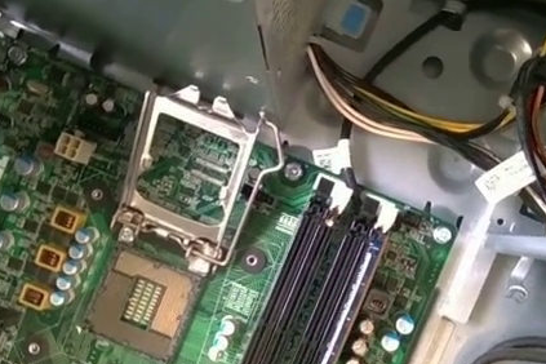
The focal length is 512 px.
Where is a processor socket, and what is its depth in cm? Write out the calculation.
Location: (142, 302)
Edge pixels: (101, 288), (186, 320)
Size in pixels = √((186 - 101)² + (320 - 288)²) = 91 px
Actual size ≈ 4.0 cm
Distance = focal length × actual size / size in pixels = 512 × 4.0 / 91 = 22.5 cm
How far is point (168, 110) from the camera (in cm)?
20.2
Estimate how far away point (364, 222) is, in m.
0.212
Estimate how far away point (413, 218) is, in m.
0.225
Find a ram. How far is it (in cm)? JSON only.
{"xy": [342, 315], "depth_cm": 20.3}
